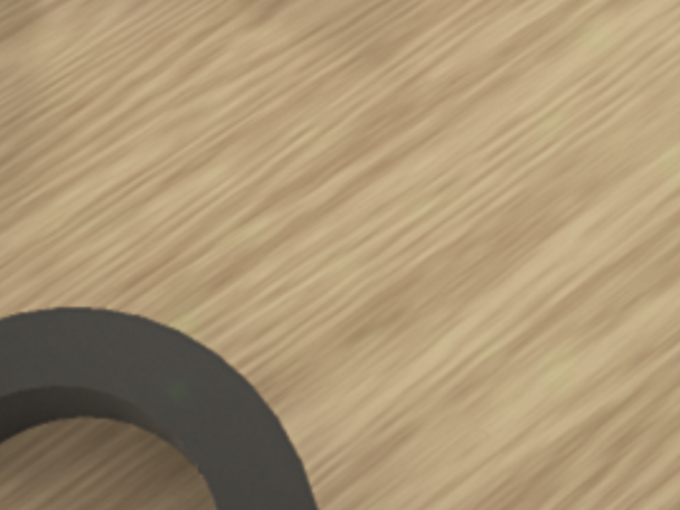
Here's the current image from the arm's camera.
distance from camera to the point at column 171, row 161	21.8 cm
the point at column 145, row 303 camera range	19.6 cm
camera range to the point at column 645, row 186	21.7 cm
